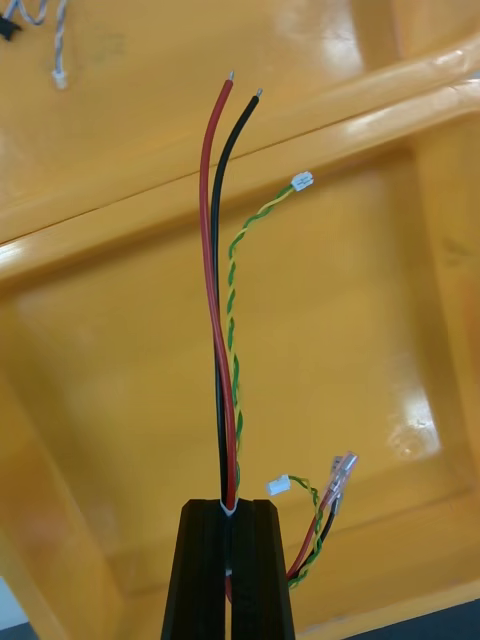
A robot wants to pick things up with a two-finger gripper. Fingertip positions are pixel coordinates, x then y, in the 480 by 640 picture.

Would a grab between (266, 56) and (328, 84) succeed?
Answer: No

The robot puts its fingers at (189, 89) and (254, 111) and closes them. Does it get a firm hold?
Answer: Yes

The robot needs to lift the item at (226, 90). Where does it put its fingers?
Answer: [[208, 153], [234, 62]]

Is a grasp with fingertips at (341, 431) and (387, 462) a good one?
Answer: No

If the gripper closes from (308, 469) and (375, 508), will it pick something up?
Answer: No

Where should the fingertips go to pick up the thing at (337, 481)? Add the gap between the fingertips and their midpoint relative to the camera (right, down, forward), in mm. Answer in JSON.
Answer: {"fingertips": [[282, 489], [350, 526]], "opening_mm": 66, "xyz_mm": [65, 144, 299]}

